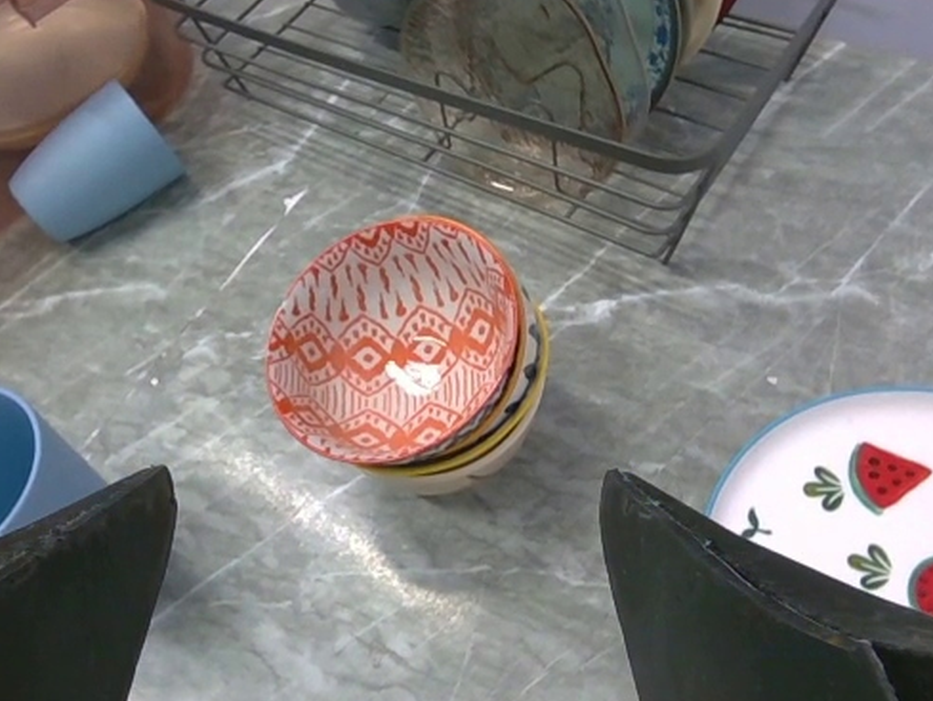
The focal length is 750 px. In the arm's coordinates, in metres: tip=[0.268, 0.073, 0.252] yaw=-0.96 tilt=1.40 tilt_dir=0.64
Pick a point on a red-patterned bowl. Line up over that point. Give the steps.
Red-patterned bowl: at (392, 340)
Spot straight below the gripper: (499, 687)
Gap right in the picture ≈ -0.038 m
Gap up in the picture ≈ 0.153 m
Picture right, in the arm's axes = (cos(yaw), sin(yaw)) = (cos(-0.96), sin(-0.96)) = (0.574, -0.819)
Picture up, in the arm's axes = (-sin(yaw), cos(yaw)) = (0.819, 0.574)
Move = gap right · picture right + gap up · picture up = -0.038 · (0.574, -0.819) + 0.153 · (0.819, 0.574) = (0.103, 0.119) m
Goal = tip + move = (0.268, 0.073) + (0.103, 0.119) = (0.371, 0.192) m
Length of the move = √(0.103² + 0.119²) = 0.157 m
Lined up before the move (within 0.02 m)? 0.157 ≥ 0.02, so no
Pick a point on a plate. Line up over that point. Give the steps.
Plate: at (872, 486)
Spot straight below the gripper: (499, 687)
Gap right in the picture ≈ 0.187 m
Gap up in the picture ≈ 0.086 m
Picture right, in the arm's axes = (cos(yaw), sin(yaw)) = (cos(-0.96), sin(-0.96)) = (0.574, -0.819)
Picture up, in the arm's axes = (-sin(yaw), cos(yaw)) = (0.819, 0.574)
Move = gap right · picture right + gap up · picture up = 0.187 · (0.574, -0.819) + 0.086 · (0.819, 0.574) = (0.178, -0.104) m
Goal = tip + move = (0.268, 0.073) + (0.178, -0.104) = (0.446, -0.031) m
Length of the move = √(0.178² + (-0.104)²) = 0.206 m
Lined up before the move (within 0.02 m)? 0.206 ≥ 0.02, so no
